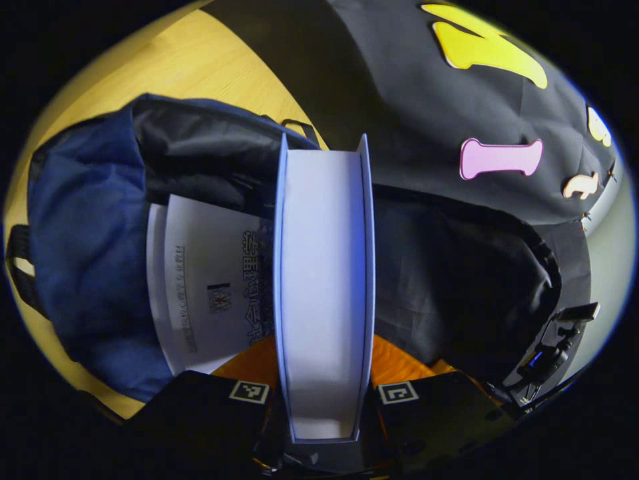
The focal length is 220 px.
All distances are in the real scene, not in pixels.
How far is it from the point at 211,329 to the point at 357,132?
1.645ft

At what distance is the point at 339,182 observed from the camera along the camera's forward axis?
103 millimetres

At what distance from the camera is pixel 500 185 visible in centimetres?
44.9

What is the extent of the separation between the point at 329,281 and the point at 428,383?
2.80 inches

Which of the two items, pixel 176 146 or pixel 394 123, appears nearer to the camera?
pixel 176 146

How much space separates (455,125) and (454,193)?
29.1 cm

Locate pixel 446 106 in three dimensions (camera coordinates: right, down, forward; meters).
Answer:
(0.261, -0.318, 0.293)

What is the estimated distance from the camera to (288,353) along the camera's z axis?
0.285ft

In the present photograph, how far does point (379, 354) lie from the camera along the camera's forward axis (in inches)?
3.98

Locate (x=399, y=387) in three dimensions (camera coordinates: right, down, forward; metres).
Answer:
(0.032, 0.069, 0.062)

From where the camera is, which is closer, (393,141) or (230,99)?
(230,99)

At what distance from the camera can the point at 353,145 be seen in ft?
1.567

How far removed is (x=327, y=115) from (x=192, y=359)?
0.518 metres

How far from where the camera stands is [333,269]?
0.095 meters

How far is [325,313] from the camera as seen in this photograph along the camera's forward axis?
0.091 metres

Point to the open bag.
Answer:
[92,247]

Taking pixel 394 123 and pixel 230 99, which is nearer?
pixel 230 99

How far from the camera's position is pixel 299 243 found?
0.096 m
